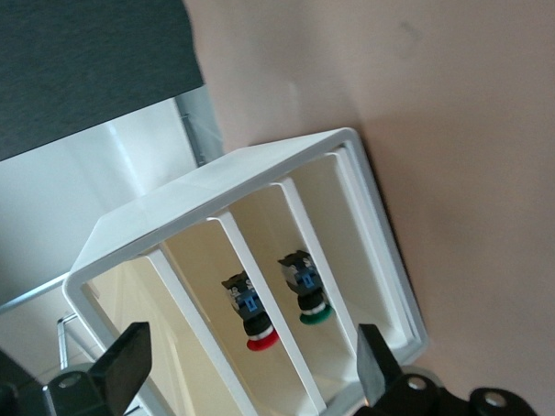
the spot at [505, 273] observed depth	27.8 cm
camera-to-spot at [254, 88] distance	53.0 cm
closer: the spot at [423, 208] or the spot at [487, 88]	the spot at [487, 88]
the red-capped button at [256, 322] distance from lens	36.4 cm
